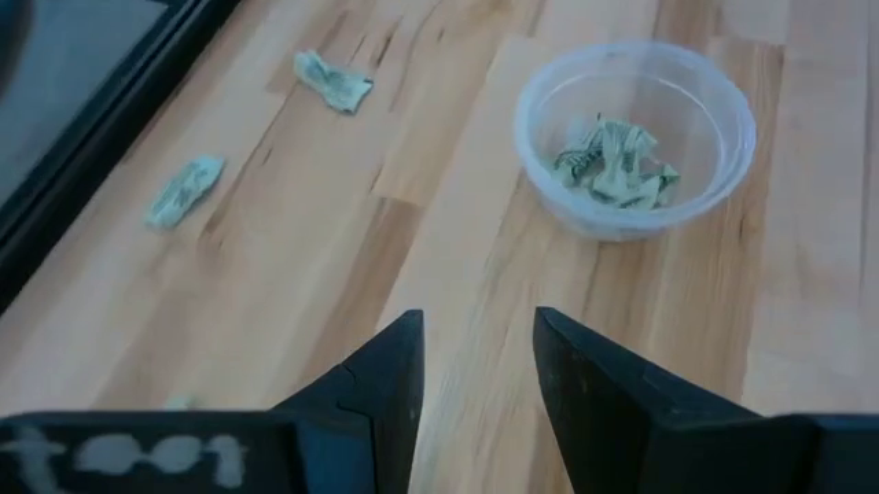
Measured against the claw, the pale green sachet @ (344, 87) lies left.
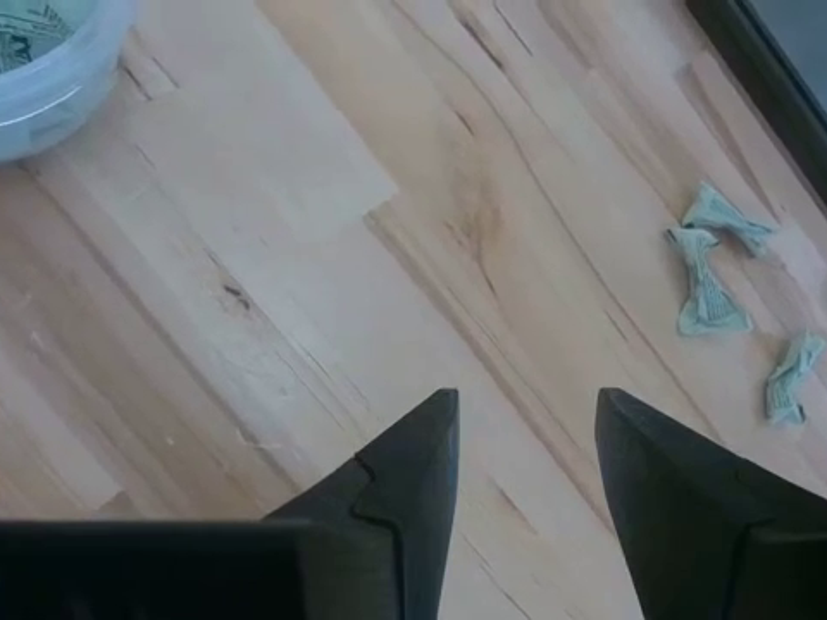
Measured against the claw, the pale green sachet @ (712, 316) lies right.
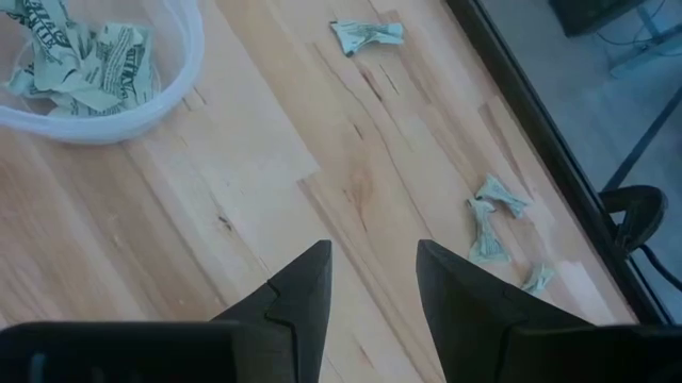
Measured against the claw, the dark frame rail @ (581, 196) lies right.
